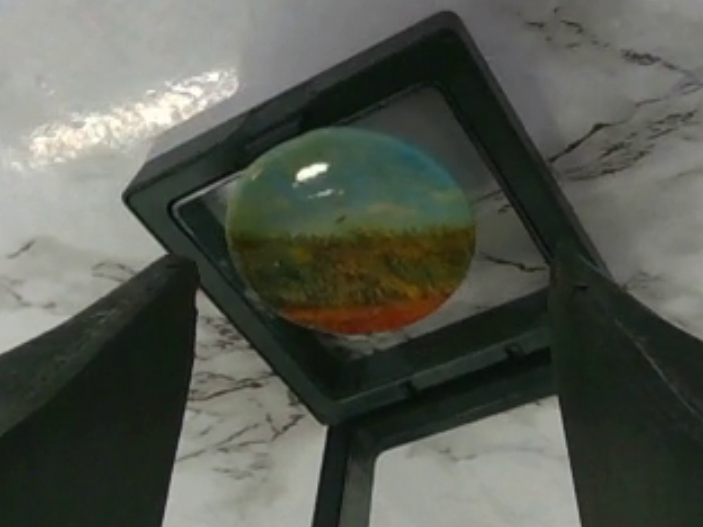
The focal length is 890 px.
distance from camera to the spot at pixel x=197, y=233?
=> 17 centimeters.
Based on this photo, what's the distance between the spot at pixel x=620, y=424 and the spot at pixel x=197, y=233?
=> Roughly 9 centimeters.
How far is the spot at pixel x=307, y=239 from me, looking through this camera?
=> 15 centimeters from the camera.
